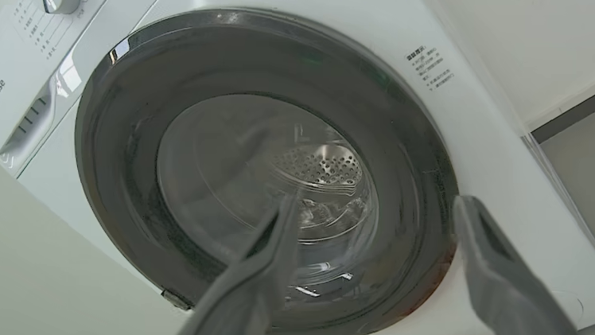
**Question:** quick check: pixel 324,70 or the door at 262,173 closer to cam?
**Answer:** Of the two, pixel 324,70 and the door at 262,173, the one nearest the camera is pixel 324,70.

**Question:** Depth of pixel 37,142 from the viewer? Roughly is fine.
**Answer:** Measured from the camera, pixel 37,142 is 592 mm away.

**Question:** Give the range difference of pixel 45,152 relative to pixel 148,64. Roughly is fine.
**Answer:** Taking pixel 148,64 as the reference, pixel 45,152 is farther away by 163 mm.

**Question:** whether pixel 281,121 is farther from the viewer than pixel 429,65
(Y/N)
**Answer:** Y.

